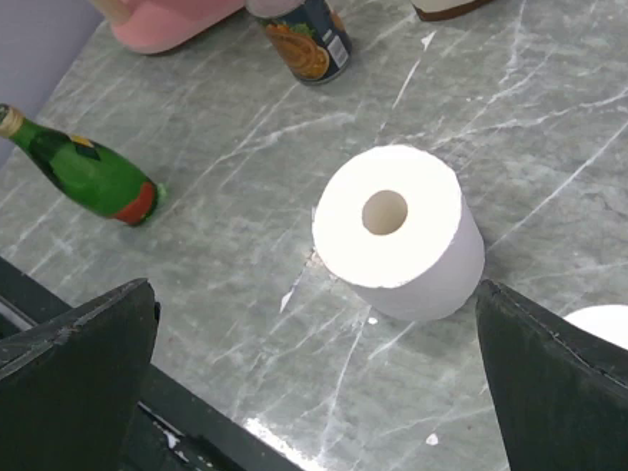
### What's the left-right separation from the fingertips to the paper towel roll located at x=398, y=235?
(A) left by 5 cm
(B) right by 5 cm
B

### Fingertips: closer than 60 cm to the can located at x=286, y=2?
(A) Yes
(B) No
A

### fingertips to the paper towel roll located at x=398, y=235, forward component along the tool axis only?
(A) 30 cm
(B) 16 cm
B

